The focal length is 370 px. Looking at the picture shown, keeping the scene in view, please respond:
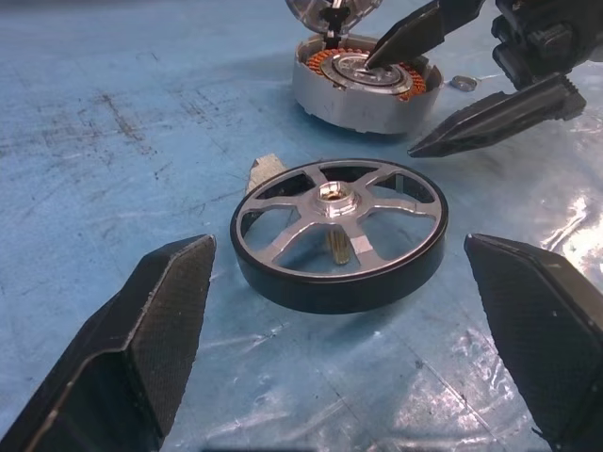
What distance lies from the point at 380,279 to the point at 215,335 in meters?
0.062

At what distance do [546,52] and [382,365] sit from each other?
0.170 m

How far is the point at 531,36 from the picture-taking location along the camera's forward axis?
0.598 ft

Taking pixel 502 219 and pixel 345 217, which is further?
pixel 502 219

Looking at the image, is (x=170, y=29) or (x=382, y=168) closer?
(x=382, y=168)

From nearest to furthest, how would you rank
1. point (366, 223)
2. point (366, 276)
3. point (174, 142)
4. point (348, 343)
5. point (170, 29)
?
1. point (366, 276)
2. point (348, 343)
3. point (366, 223)
4. point (174, 142)
5. point (170, 29)

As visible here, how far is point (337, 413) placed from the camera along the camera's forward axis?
0.117 meters

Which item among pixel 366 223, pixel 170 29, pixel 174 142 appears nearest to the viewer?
pixel 366 223

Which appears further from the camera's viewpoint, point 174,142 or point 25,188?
point 174,142

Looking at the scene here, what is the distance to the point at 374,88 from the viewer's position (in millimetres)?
218

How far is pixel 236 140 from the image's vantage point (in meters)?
0.218

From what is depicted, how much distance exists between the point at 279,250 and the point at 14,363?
93mm

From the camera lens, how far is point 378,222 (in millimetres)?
179

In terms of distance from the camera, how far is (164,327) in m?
0.072

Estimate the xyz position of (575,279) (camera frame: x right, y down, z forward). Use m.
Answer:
(0.052, 0.010, 0.070)

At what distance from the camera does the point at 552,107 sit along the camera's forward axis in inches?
7.04

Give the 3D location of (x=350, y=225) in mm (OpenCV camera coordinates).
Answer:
(17, -1, 132)

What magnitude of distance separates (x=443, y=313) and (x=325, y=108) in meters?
0.136

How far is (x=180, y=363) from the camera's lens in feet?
0.257

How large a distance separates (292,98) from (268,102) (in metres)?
0.019

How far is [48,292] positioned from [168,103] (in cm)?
14.8

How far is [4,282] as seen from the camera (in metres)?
0.140

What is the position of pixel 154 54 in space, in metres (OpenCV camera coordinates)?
(-0.117, -0.137, 0.291)
